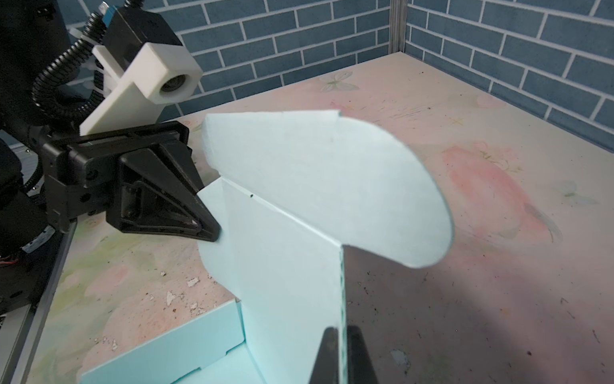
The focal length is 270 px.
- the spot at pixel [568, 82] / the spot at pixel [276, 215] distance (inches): 21.0
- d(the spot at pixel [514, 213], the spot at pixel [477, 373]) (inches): 7.2
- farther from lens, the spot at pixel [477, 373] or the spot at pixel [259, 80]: spot at pixel [259, 80]
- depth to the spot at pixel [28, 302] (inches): 13.3
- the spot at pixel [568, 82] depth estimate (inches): 15.0
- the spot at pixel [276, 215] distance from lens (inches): 5.0
